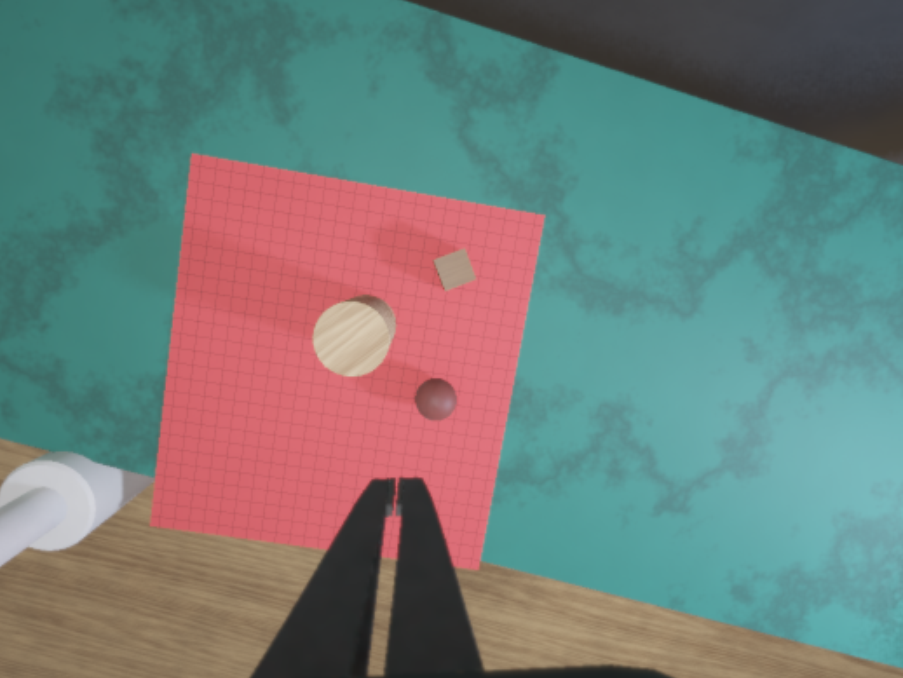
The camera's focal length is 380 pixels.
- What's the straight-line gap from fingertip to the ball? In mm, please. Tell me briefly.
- The straight-line distance between the gripper tips and the ball is 208 millimetres.
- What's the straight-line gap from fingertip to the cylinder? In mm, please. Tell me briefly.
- The straight-line distance between the gripper tips and the cylinder is 168 millimetres.
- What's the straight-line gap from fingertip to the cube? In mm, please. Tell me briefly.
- The straight-line distance between the gripper tips and the cube is 228 millimetres.
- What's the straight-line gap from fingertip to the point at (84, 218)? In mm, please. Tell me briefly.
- The straight-line distance between the gripper tips and the point at (84, 218) is 411 millimetres.
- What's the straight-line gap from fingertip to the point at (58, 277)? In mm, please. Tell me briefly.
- The straight-line distance between the gripper tips and the point at (58, 277) is 420 millimetres.
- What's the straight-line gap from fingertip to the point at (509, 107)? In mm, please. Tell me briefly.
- The straight-line distance between the gripper tips and the point at (509, 107) is 347 millimetres.
